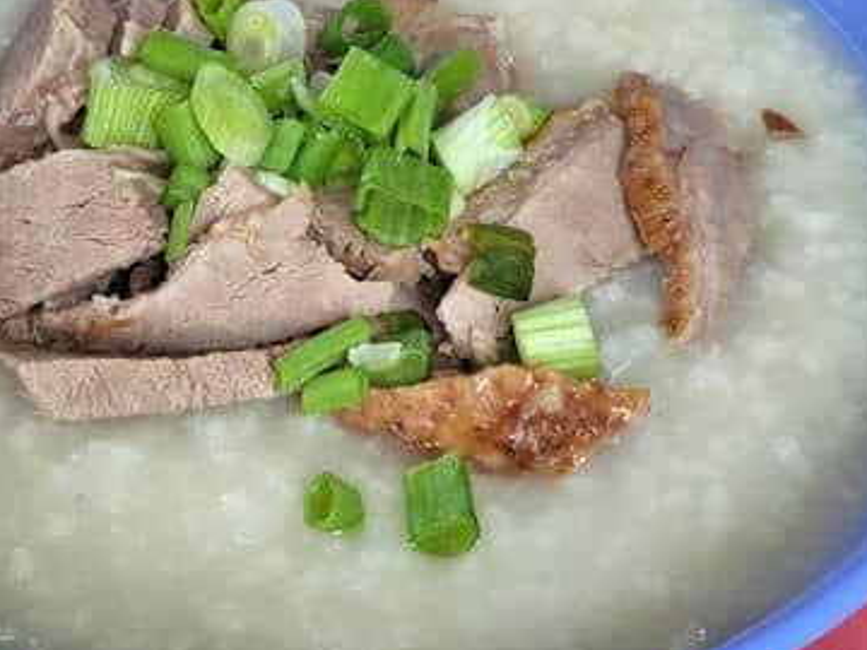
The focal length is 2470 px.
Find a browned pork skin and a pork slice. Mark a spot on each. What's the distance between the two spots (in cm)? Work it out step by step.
Browned pork skin: pixel (504, 417), depth ≈ 34.0 cm
Pork slice: pixel (229, 292), depth ≈ 34.7 cm
Difference across the image ≈ 4.2 cm
Depth difference = 34.7 - 34.0 = 0.7 cm
Total distance = sqrt(difference across the image^2 + depth difference^2) = sqrt(4.2^2 + 0.7^2) = 4.3 cm
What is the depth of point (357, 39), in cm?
38.1
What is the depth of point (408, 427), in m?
0.34
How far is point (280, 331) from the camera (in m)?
0.35
